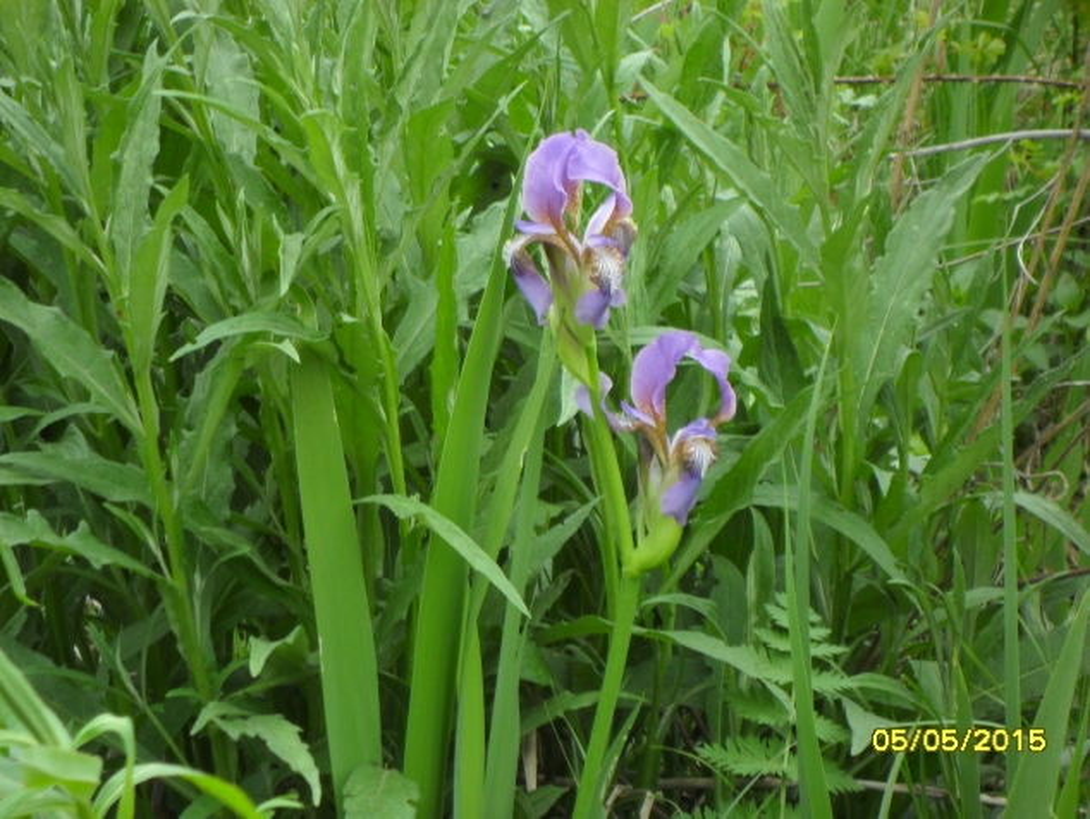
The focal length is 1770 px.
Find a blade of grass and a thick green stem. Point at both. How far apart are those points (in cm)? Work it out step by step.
Blade of grass: pixel (1008, 539), depth ≈ 99.3 cm
Thick green stem: pixel (607, 484), depth ≈ 92.7 cm
Offset in the image plane ≈ 23.0 cm
Depth offset = 99.3 - 92.7 = 6.6 cm
Straight-line distance = √(offset in the image plane² + depth offset²) = √(23.0² + 6.6²) = 23.9 cm
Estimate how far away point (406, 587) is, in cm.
100.1
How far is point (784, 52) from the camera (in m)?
1.095
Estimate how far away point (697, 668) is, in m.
1.155
